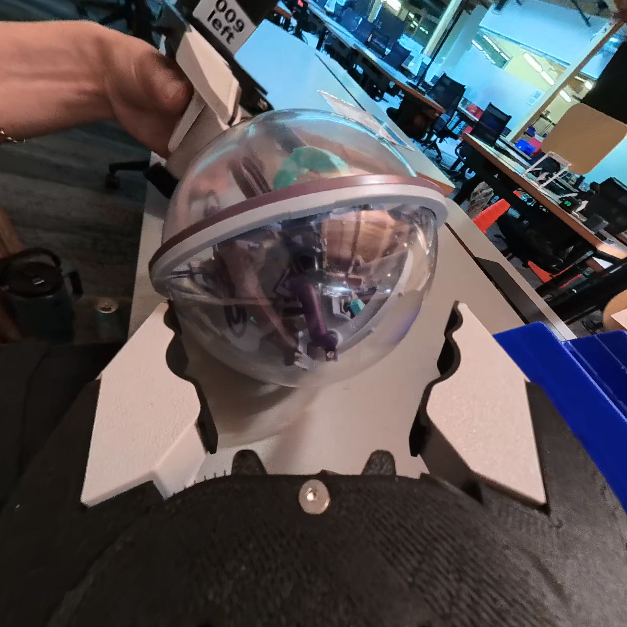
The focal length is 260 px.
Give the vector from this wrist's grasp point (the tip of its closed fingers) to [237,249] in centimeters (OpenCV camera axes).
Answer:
(-2.7, -0.8, -5.9)

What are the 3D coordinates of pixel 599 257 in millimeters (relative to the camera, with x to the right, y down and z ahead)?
(1464, -287, 1347)

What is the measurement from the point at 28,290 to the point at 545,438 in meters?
0.877

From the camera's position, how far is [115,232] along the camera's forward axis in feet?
3.570

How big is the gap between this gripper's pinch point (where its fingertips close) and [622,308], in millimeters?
444

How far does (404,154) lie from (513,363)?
0.823 metres

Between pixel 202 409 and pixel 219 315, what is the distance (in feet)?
0.152

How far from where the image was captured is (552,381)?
21.9cm

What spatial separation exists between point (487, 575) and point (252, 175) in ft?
0.401

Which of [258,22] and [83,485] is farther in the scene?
[258,22]

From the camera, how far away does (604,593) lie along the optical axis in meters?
0.042

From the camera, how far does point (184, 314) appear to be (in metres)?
0.115

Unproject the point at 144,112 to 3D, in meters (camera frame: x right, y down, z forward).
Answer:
(-0.130, -0.155, 0.203)

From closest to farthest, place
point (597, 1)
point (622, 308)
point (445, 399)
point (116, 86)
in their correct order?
point (445, 399), point (116, 86), point (622, 308), point (597, 1)

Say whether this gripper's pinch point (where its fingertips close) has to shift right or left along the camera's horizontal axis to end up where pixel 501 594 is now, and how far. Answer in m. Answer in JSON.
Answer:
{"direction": "right", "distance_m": 0.028}

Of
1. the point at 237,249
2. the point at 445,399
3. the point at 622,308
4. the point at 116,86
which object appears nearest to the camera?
the point at 445,399

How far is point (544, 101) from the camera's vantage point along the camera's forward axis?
484.9 centimetres

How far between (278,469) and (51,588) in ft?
0.451

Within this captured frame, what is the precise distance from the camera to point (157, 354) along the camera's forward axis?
87 millimetres

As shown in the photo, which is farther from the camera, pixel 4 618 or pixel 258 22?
pixel 258 22

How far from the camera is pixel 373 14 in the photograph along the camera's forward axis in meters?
4.701

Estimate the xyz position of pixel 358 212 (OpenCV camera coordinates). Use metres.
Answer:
(0.016, -0.037, 0.095)

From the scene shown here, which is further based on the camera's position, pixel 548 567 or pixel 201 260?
pixel 201 260

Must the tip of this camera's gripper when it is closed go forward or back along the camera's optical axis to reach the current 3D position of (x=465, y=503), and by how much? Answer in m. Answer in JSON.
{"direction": "back", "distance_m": 0.103}

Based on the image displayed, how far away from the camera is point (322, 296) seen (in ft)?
0.332

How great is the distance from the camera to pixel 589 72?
472.9 centimetres

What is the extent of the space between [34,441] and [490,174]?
2379 millimetres
